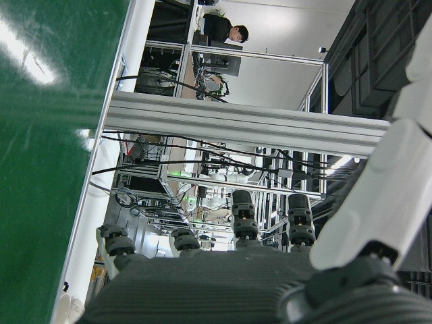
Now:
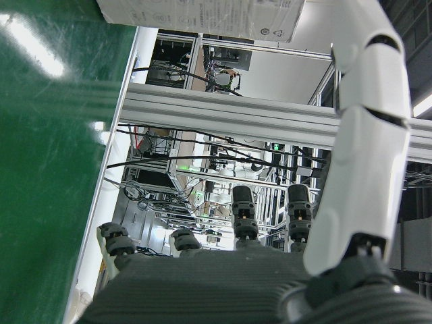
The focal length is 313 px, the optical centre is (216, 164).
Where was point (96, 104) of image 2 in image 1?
[82, 111]
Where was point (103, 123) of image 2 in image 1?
[88, 130]
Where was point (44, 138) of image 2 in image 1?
[31, 144]
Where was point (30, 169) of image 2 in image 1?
[17, 174]
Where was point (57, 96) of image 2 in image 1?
[43, 103]
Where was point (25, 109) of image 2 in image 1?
[12, 116]
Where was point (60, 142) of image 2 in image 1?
[46, 148]
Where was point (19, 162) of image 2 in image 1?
[6, 167]
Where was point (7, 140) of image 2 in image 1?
out of view
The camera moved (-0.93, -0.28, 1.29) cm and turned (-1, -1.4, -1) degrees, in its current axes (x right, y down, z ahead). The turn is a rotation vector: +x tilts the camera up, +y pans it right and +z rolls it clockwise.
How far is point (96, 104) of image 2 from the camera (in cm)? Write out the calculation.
Same point in image 1: (82, 111)
Lens distortion: small
Without the rotation = (82, 111) rotated by (1, 1.4, 1) degrees = (92, 104)
Shift in x = 92 - 96 = -4 px, too small to triangulate
Depth ≈ 29.0 cm
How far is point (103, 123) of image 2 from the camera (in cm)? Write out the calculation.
Same point in image 1: (88, 130)
Lens distortion: small
Without the rotation = (88, 130) rotated by (1, 1.4, 1) degrees = (97, 123)
Shift in x = 97 - 103 = -6 px, too small to triangulate
Depth ≈ 31.8 cm
